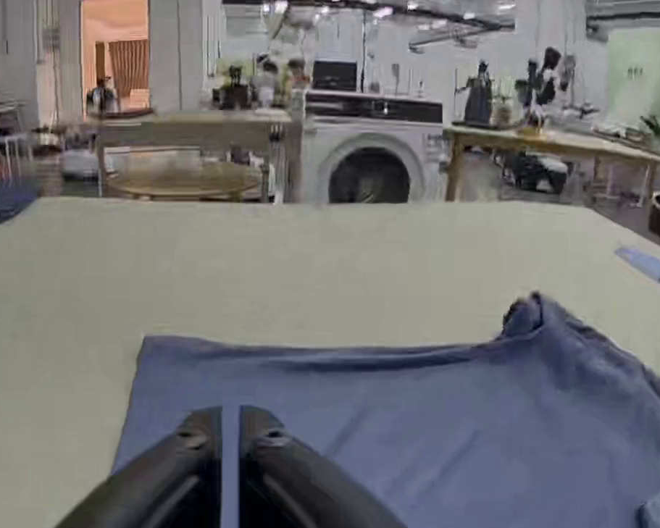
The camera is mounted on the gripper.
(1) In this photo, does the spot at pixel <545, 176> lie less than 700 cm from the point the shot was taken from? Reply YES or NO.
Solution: YES
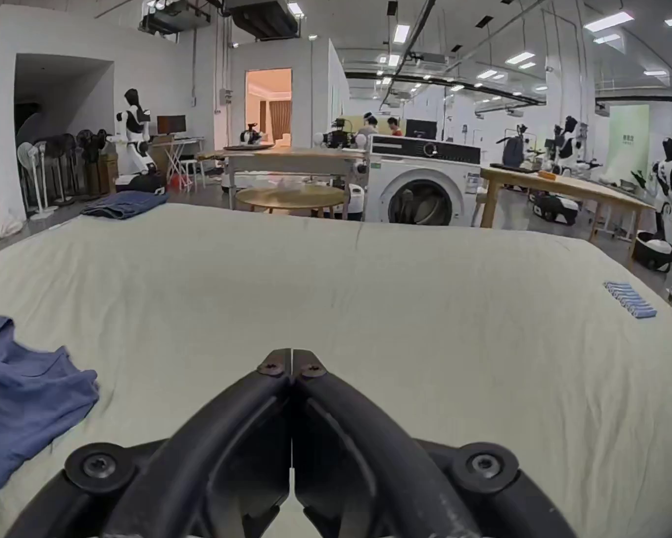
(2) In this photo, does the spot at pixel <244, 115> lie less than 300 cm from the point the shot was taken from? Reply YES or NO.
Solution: NO
